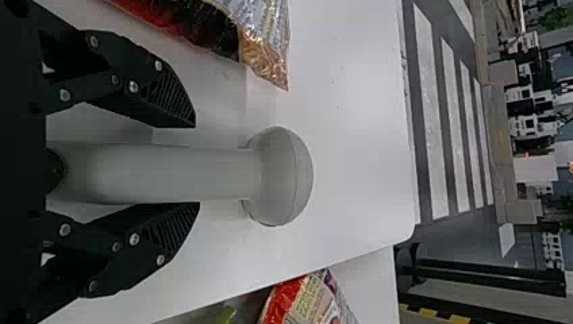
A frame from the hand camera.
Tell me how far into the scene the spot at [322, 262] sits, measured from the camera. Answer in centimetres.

about 30.5 centimetres

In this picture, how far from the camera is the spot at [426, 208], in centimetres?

about 270.5 centimetres

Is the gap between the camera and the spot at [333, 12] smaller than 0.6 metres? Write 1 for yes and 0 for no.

1

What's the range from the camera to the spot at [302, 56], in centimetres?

about 31.7 centimetres

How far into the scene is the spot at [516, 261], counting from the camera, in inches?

about 265.1 inches

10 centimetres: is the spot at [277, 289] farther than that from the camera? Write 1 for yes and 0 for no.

1

